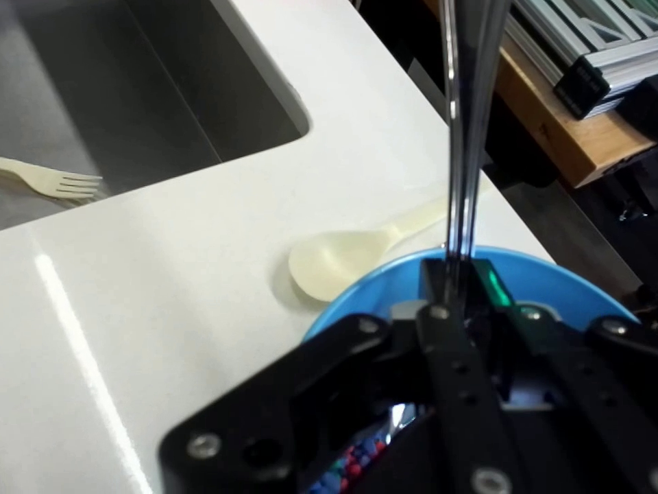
1. Depth check: which is nearer the camera, point (647, 31) or point (321, 231)?
Point (321, 231)
2. How far off is point (96, 97) from whoever took this picture? A rough figure will do.
470 millimetres
3. Where along the depth axis is point (112, 108), counting from the camera? A rough figure will do.
470 millimetres
4. How much distance separates the camera from point (109, 116)? A rough figure will do.
464 millimetres
5. Distance, point (109, 116) to point (111, 239)? A rough figure will do.
274 millimetres
6. Point (647, 31) from point (96, 97), distance? A rough figure will do.
506 millimetres
